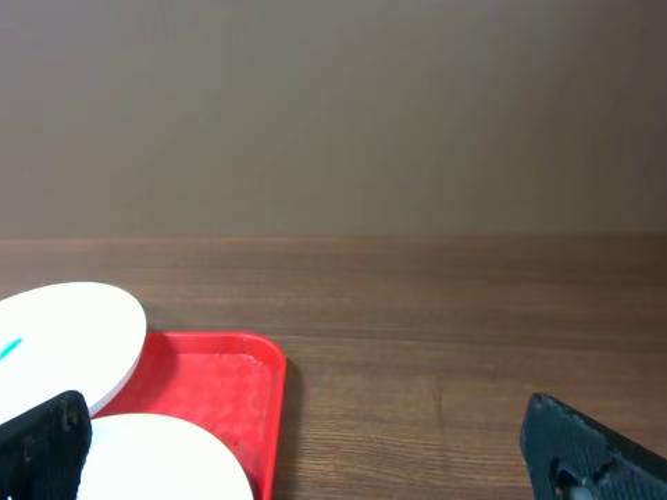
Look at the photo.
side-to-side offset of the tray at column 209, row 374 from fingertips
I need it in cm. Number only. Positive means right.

-8.2

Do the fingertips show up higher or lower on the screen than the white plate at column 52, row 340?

Lower

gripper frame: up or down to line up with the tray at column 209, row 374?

down

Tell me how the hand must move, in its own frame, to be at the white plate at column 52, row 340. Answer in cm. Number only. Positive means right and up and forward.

[-23.1, -17.3, 25.9]

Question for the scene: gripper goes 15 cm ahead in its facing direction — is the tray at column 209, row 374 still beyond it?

Yep

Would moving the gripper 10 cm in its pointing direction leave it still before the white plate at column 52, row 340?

Yep

